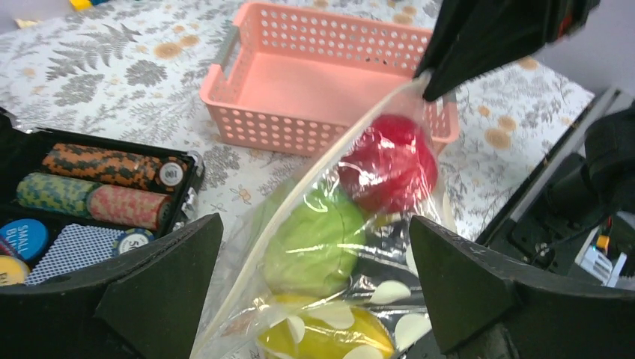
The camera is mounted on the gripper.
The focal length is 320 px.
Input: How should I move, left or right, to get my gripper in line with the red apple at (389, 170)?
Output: right
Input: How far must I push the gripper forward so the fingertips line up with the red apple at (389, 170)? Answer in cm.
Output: 5.5
